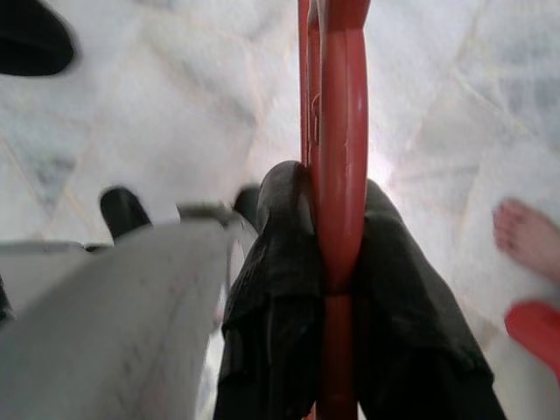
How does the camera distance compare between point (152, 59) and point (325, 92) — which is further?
point (152, 59)

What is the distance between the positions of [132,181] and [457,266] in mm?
612

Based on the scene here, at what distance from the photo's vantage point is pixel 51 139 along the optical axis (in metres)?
0.636

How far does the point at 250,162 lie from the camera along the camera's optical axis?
625 mm

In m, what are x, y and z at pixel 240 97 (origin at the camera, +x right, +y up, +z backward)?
(-0.067, 0.193, -0.614)

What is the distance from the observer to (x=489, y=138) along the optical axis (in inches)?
24.15

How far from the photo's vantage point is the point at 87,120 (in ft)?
2.065

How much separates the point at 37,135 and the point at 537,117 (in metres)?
0.891

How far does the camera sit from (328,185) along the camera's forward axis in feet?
0.198

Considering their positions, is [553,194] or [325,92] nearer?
[325,92]

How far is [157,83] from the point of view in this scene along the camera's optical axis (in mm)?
618

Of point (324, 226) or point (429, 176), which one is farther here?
point (429, 176)

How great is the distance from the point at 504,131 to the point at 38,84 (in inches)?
32.75

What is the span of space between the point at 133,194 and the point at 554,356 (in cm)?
75.8

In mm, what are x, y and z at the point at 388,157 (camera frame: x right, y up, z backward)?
(193, 90, -621)

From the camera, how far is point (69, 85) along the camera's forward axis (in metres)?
0.625

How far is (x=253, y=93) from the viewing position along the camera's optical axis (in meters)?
0.613

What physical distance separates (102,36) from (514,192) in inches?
30.71

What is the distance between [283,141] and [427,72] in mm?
275

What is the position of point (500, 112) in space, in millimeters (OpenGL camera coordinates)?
(386, 167, -608)

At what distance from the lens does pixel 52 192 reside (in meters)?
0.645
